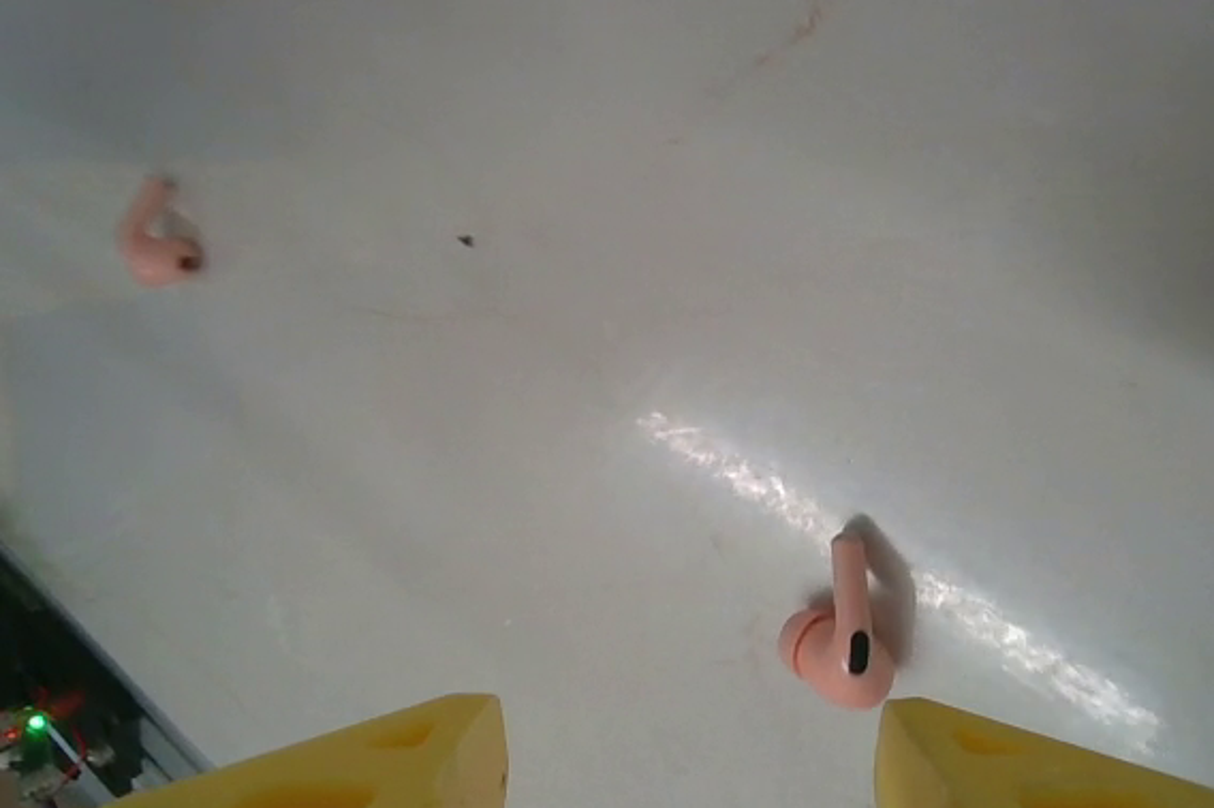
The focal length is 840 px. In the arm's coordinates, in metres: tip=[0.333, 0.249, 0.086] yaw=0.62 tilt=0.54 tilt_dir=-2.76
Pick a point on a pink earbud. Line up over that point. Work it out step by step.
Pink earbud: pixel (834, 648)
Spot straight below the gripper: (888, 509)
Gap right in the image ~ -0.004 m
Gap up in the image ~ -0.023 m
Image right, in the arm's axes = (cos(yaw), sin(yaw)) = (cos(0.62), sin(0.62)) = (0.814, 0.581)
Image up, in the arm's axes = (-sin(yaw), cos(yaw)) = (-0.581, 0.814)
Move = gap right * image right + gap up * image up = -0.004 * (0.814, 0.581) + (-0.023) * (-0.581, 0.814) = (0.010, -0.021) m
New position = tip + move = (0.333, 0.249) + (0.010, -0.021) = (0.343, 0.228) m
Distance to move = sqrt(0.010**2 + (-0.021)**2) = 0.023 m
Lined up to begin with (within 0.02 m)? 0.023 >= 0.02, so no
